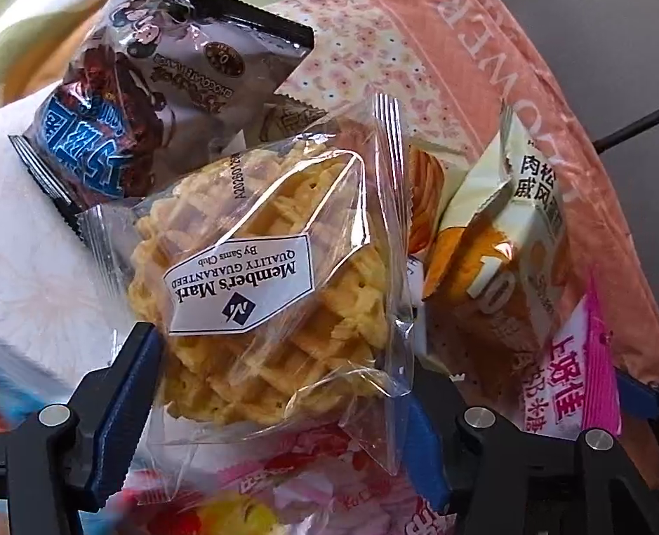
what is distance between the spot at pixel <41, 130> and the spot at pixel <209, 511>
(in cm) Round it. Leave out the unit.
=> 18
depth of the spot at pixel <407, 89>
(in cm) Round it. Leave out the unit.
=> 24
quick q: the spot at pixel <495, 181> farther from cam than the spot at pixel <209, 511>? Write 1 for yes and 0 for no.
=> 1
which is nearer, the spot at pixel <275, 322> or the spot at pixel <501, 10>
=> spot at pixel <275, 322>
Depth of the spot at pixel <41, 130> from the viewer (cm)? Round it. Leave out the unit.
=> 16
